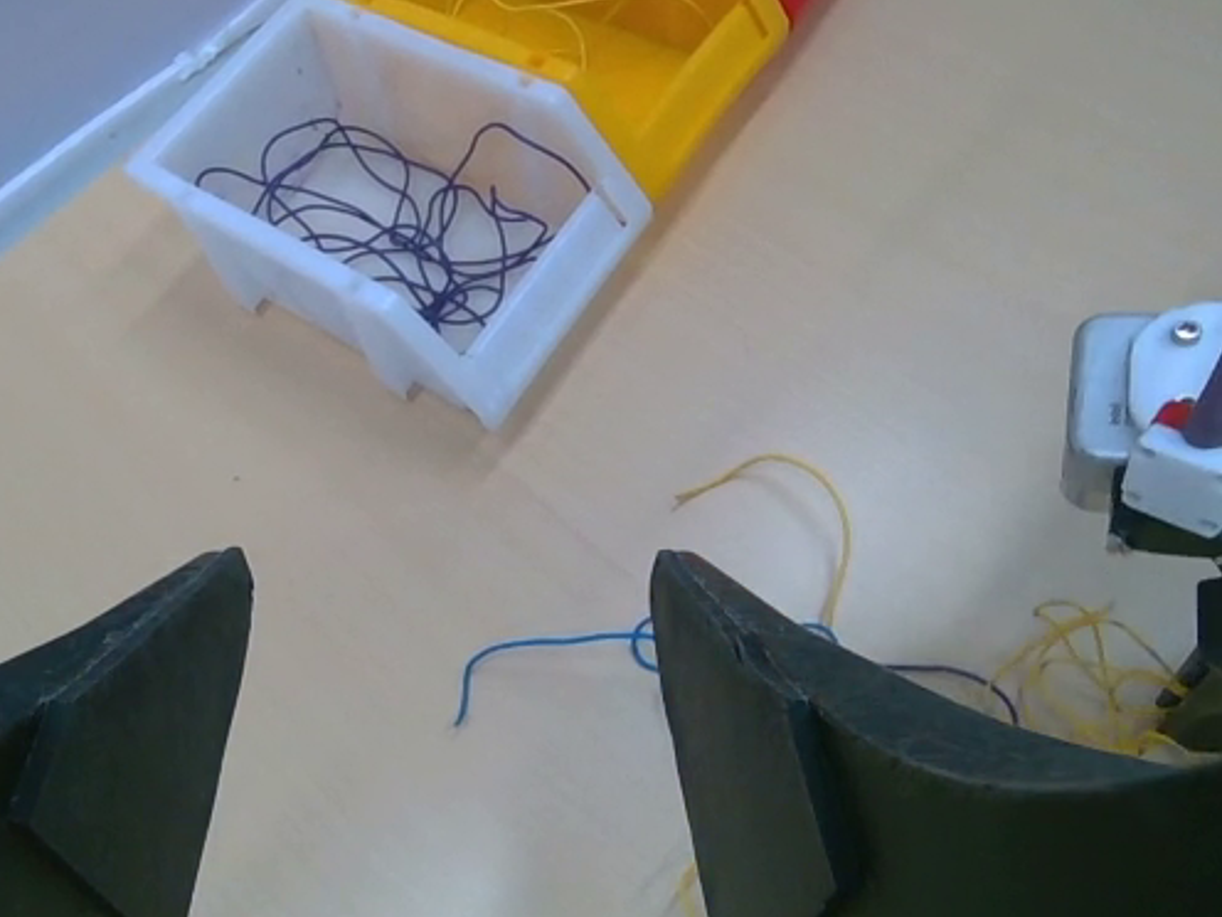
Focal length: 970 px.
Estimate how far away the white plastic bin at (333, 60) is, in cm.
41.4
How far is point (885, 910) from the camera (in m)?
0.064
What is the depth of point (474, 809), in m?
0.341
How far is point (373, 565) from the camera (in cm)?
38.6
